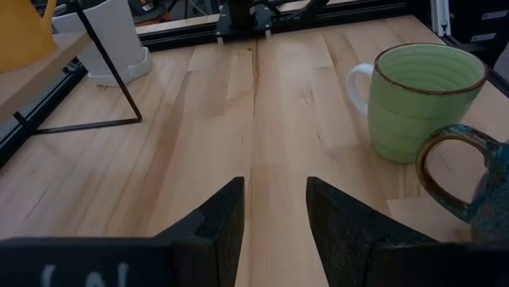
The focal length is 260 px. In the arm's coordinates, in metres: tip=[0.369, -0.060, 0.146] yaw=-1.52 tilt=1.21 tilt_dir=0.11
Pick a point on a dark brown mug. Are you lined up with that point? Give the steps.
Dark brown mug: pixel (495, 194)
Spot straight below the gripper: below the picture
Error right in the picture ≈ 0.141 m
Error up in the picture ≈ 0.038 m
Picture right, in the arm's axes = (cos(yaw), sin(yaw)) = (cos(-1.52), sin(-1.52)) = (0.051, -0.999)
Picture up, in the arm's axes = (-sin(yaw), cos(yaw)) = (0.999, 0.051)
Move = error right × picture right + error up × picture up = 0.141 × (0.051, -0.999) + 0.038 × (0.999, 0.051) = (0.045, -0.139) m
Goal = tip + move = (0.369, -0.060) + (0.045, -0.139) = (0.414, -0.199) m
Length of the move = √(0.045² + (-0.139)²) = 0.146 m
Lined up (within 0.02 m)? 0.146 ≥ 0.02, so no
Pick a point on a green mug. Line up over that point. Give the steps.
Green mug: pixel (417, 100)
Spot straight below the gripper: below the picture
Error right in the picture ≈ 0.119 m
Error up in the picture ≈ 0.116 m
Picture right, in the arm's axes = (cos(yaw), sin(yaw)) = (cos(-1.52), sin(-1.52)) = (0.051, -0.999)
Picture up, in the arm's axes = (-sin(yaw), cos(yaw)) = (0.999, 0.051)
Move = error right × picture right + error up × picture up = 0.119 × (0.051, -0.999) + 0.116 × (0.999, 0.051) = (0.122, -0.113) m
Goal = tip + move = (0.369, -0.060) + (0.122, -0.113) = (0.491, -0.173) m
Length of the move = √(0.122² + (-0.113)²) = 0.166 m
Already lined up (within 0.02 m)? 0.166 ≥ 0.02, so no
